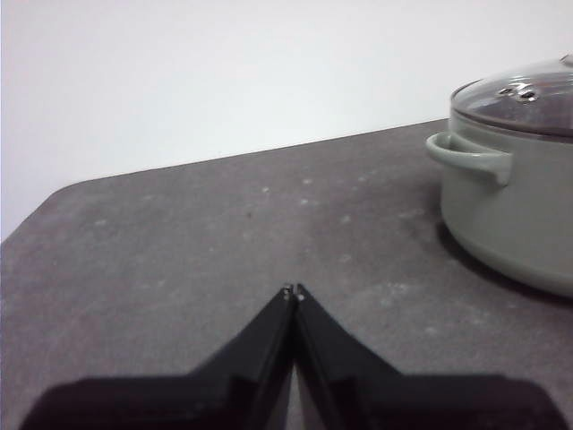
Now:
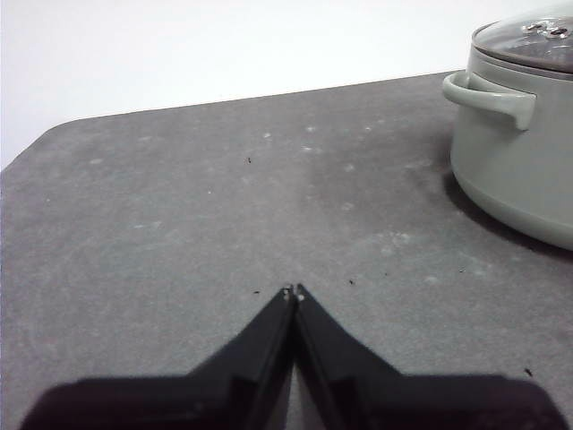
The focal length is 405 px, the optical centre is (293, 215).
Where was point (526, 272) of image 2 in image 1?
[522, 320]
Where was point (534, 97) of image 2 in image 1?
[511, 155]
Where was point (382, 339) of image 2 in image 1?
hidden
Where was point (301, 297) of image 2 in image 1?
on the gripper
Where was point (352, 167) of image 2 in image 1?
[348, 219]
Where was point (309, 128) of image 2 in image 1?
[306, 181]
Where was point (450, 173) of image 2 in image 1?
[442, 223]
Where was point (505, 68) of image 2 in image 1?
[482, 129]
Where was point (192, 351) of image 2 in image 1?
hidden
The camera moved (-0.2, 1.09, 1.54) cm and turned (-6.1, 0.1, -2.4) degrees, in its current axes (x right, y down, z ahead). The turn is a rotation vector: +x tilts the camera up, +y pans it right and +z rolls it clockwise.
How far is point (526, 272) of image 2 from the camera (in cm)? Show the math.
Same point in image 1: (522, 320)
Lens distortion: small
Without the rotation = (522, 320) rotated by (6.1, -0.1, 2.4) degrees = (512, 284)
Disparity in x = 512 − 526 = -14 px
Pixels from centre = 512 − 293 = 219 px
Depth = (focal length × move right − pixels from centre × move ahead) ÷ disparity = (405 × (-0.2) − 219 × 1.54) ÷ (-14) = (-81 − 337.26) ÷ (-14) = -418.26 ÷ (-14) = 29.9 cm
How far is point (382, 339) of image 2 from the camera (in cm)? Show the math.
Same point in image 1: hidden, so can't triangulate
Depth by eye ≈ 26.2 cm
